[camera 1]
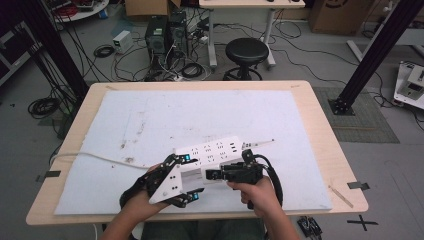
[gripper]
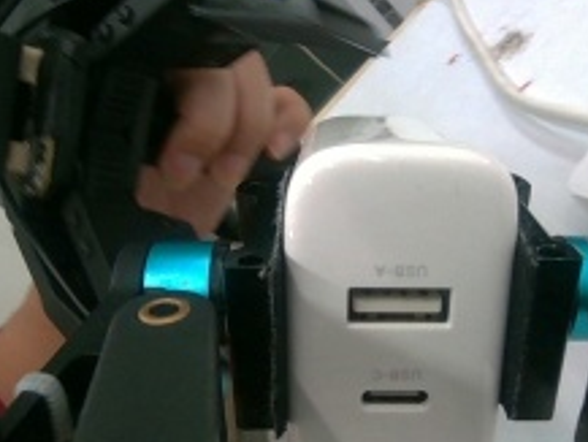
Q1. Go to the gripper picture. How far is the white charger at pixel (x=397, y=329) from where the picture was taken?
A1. 8.8 centimetres.

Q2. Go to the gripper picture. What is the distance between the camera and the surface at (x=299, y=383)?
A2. 9.0 centimetres.

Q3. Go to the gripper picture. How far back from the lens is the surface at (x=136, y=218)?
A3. 17.8 centimetres.

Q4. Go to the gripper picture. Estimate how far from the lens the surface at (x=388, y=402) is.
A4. 9.1 centimetres.

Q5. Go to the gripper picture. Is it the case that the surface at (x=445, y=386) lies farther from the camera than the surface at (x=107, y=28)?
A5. No.

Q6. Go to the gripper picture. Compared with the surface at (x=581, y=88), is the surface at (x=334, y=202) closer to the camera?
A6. Yes.

